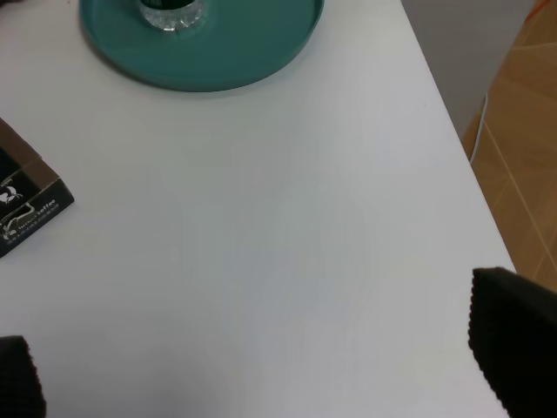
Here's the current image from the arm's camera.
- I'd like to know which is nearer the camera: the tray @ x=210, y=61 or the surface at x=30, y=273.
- The surface at x=30, y=273.
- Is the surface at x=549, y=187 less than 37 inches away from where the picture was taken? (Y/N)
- N.
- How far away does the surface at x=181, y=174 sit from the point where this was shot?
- 14.1 inches.
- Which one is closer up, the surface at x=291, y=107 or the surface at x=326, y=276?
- The surface at x=326, y=276.
